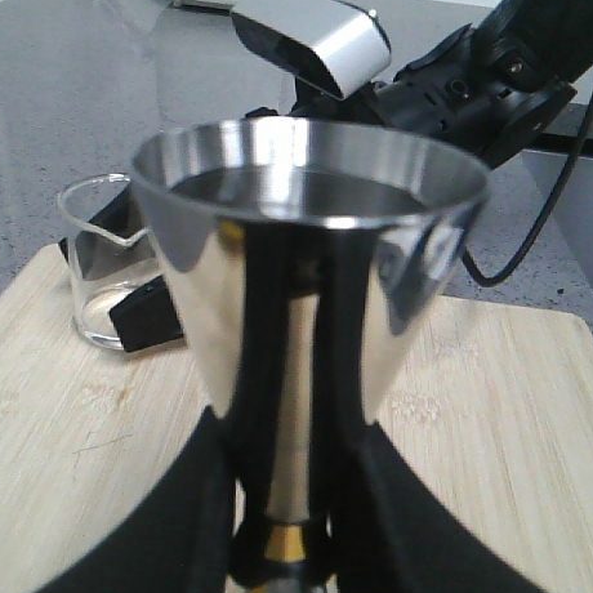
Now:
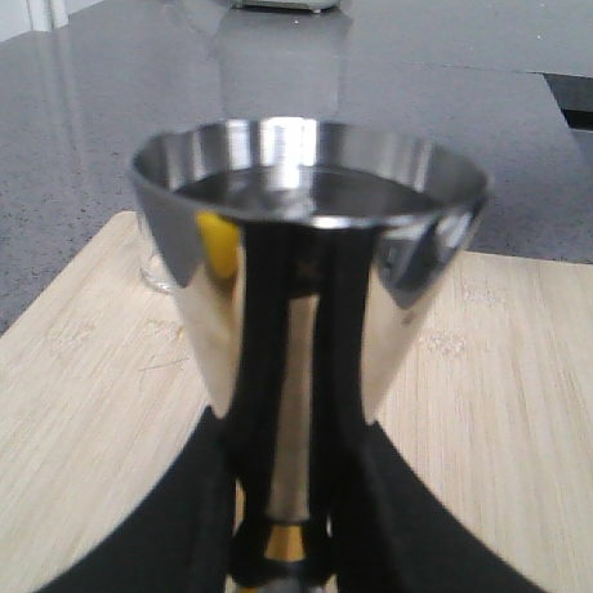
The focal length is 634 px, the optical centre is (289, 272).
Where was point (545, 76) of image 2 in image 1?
hidden
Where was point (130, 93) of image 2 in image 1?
[59, 98]
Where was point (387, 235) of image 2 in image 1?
moved
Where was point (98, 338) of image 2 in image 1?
[22, 410]
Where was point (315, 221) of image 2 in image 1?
moved
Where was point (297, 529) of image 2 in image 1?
moved
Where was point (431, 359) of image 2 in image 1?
[406, 428]
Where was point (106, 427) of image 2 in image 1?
[32, 533]
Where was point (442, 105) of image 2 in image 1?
hidden
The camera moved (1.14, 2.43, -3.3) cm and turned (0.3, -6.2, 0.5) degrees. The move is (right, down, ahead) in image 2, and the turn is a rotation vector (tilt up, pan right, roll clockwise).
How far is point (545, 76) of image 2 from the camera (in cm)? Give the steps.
Match in image 1: hidden, so can't triangulate
Estimated depth ≈ 73.4 cm
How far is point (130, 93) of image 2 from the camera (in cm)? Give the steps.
Match in image 1: (59, 98)
Lens distortion: small
With the camera's turn undone = (59, 98) rotated by (-0.3, 6.2, -0.5) degrees = (133, 109)
Disparity in y = 109 − 93 = 16 px
Pixels from centre = 109 − 272 = -163 px
Depth = (focal length × move down − pixels from centre × move ahead) / disparity = (634 × 2.43 − (-163) × (-3.3)) / 16 = (1540.62 − 537.9) / 16 = 1002.72 / 16 = 62.7 cm
